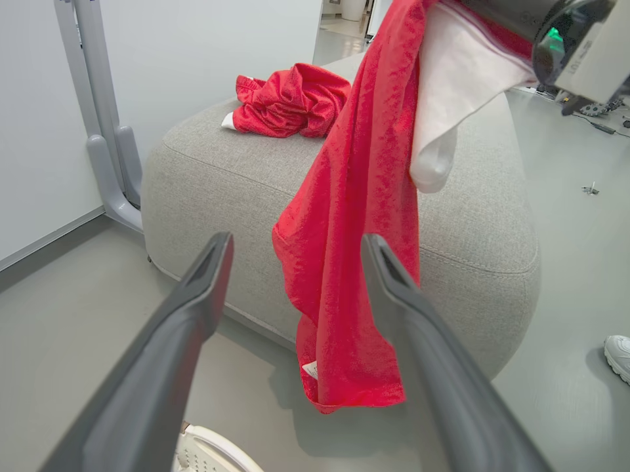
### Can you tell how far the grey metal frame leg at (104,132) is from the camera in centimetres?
The z-distance from the camera to the grey metal frame leg at (104,132) is 63.5 cm.

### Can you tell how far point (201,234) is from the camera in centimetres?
The z-distance from the camera to point (201,234) is 44.3 cm.

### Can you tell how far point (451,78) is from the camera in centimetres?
The z-distance from the camera to point (451,78) is 20.9 cm.

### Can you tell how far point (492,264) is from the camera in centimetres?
The z-distance from the camera to point (492,264) is 34.6 cm.

